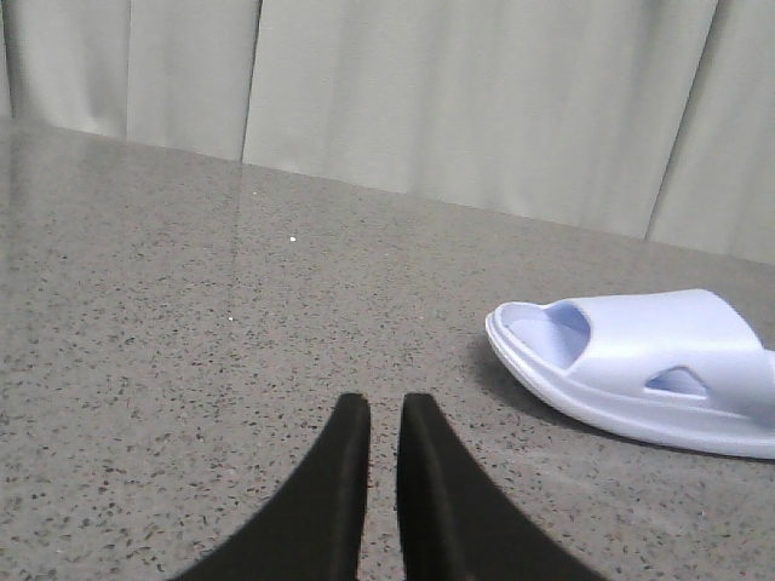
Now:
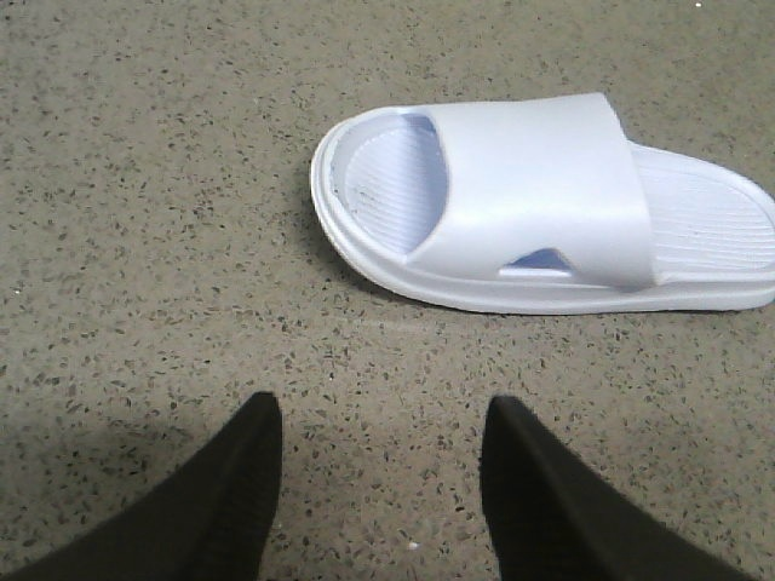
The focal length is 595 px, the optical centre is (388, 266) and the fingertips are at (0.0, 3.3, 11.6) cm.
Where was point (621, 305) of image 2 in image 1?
[765, 447]
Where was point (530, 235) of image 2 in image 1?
[664, 356]
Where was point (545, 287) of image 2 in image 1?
[688, 411]
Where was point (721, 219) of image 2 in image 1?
out of view
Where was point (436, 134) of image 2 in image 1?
[575, 308]
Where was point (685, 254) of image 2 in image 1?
out of view
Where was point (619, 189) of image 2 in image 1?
[732, 334]
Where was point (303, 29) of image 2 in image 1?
[462, 284]
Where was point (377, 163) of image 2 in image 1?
[531, 331]
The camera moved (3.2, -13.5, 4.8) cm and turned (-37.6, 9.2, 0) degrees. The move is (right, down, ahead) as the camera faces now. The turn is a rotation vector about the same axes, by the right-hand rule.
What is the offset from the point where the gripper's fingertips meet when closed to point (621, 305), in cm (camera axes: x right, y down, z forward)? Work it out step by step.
Match in image 1: (765, 447)
Lens distortion: small
With the camera's turn undone = (765, 447) rotated by (37.6, -9.2, 0) degrees = (647, 42)
Disparity in y = 42 - 305 = -263 px
Pixels from centre = 42 - 266 = -224 px
Depth = (focal length * move down - pixels from centre * move ahead) / disparity = (595 * (-13.5) - (-224) * 4.8) / (-263) = (-8032.5 - (-1075.2)) / (-263) = -6957.3 / (-263) = 26.5 cm
Right of the camera = (x - centre x) * depth / focal length = (621 - 388) * 26.5 / 595 = 10.4 cm
Down from the camera = (y - centre y) * depth / focal length = (305 - 266) * 26.5 / 595 = 1.7 cm
Offset = (right, down, depth) - fingertips = (10.4, 1.7, 26.5) - (0.0, 3.3, 11.6) = (10.4, -1.6, 14.9) cm
Between the fingers? no
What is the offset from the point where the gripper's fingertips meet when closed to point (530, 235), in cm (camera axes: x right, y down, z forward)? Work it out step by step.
Match in image 1: (664, 356)
Lens distortion: small
With the camera's turn undone = (664, 356) rotated by (37.6, -9.2, 0) degrees = (579, -57)
Disparity in y = -57 - 235 = -292 px
Pixels from centre = -57 - 266 = -323 px
Depth = (focal length * move down - pixels from centre * move ahead) / disparity = (595 * (-13.5) - (-323) * 4.8) / (-292) = (-8032.5 - (-1550.4)) / (-292) = -6482.1 / (-292) = 22.2 cm
Right of the camera = (x - centre x) * depth / focal length = (530 - 388) * 22.2 / 595 = 5.3 cm
Down from the camera = (y - centre y) * depth / focal length = (235 - 266) * 22.2 / 595 = -1.2 cm
Offset = (right, down, depth) - fingertips = (5.3, -1.2, 22.2) - (0.0, 3.3, 11.6) = (5.3, -4.5, 10.6) cm
Between the fingers? no
